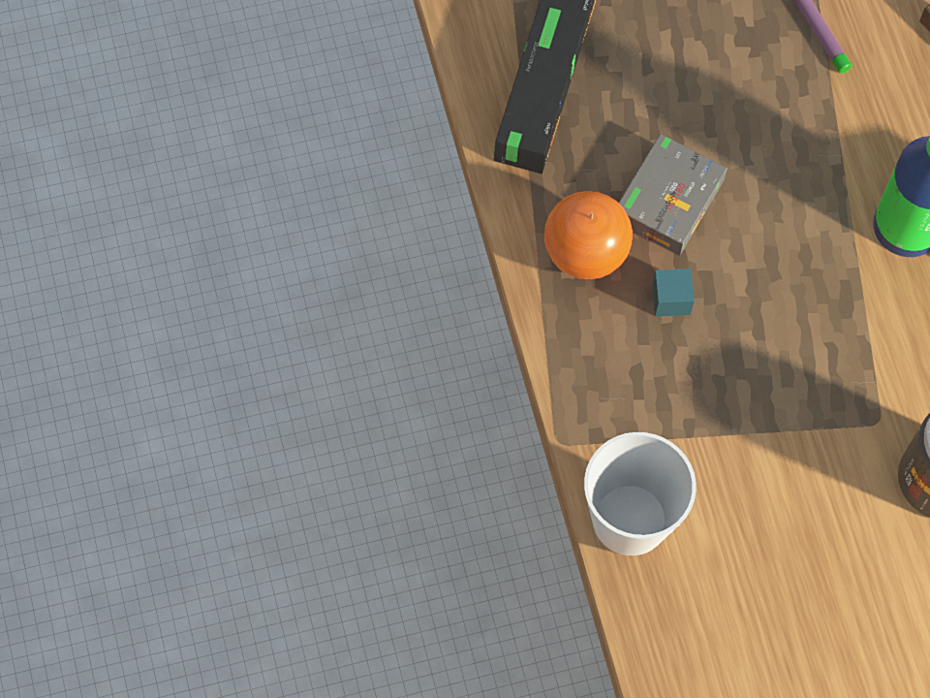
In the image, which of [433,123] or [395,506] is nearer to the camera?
[395,506]

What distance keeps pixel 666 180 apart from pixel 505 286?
0.172 metres

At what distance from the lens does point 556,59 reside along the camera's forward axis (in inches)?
82.69

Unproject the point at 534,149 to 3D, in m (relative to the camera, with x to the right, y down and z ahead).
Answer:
(0.061, -0.176, 2.066)

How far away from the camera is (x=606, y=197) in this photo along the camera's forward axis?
6.660 feet

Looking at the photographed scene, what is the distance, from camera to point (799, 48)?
215.6 cm

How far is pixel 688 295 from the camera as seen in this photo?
2.028 m

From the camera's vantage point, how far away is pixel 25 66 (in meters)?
2.856

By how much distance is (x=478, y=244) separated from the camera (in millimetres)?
2782

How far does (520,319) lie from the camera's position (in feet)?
6.724

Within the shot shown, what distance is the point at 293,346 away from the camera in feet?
8.949

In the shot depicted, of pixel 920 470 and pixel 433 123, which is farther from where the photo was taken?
pixel 433 123

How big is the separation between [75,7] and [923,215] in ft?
4.213

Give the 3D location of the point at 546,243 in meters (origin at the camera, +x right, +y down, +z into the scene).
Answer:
(0.071, -0.091, 2.032)

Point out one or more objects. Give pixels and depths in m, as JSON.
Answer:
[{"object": "block", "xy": [672, 292], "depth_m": 2.028}]

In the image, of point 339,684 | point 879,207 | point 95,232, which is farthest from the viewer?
point 95,232

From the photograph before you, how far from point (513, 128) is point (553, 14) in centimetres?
12.2

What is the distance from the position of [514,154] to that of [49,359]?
0.844m
